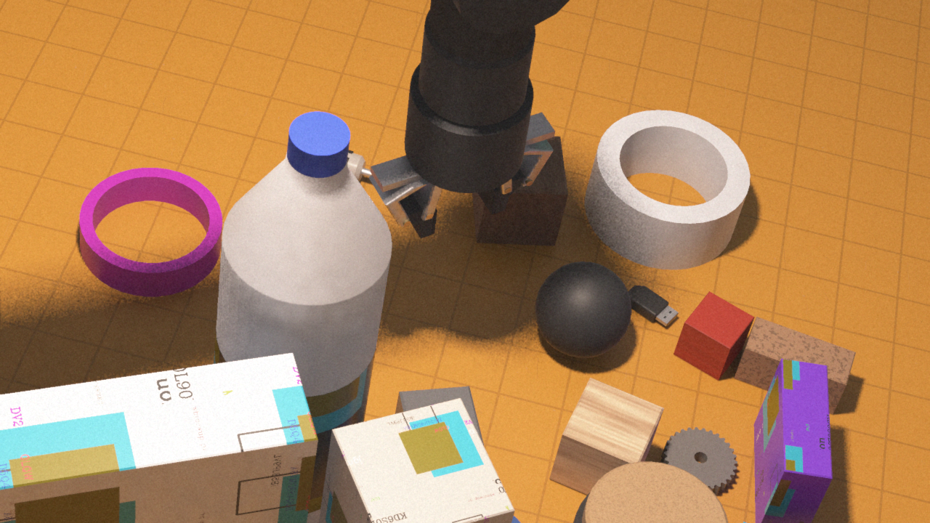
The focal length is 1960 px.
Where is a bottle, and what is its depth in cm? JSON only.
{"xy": [308, 278], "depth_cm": 98.4}
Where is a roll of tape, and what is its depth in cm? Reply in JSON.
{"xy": [677, 157], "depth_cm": 139.9}
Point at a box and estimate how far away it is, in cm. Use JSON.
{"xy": [795, 347], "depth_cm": 127.9}
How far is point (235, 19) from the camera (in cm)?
145.9
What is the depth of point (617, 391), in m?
1.22
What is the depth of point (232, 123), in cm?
138.9
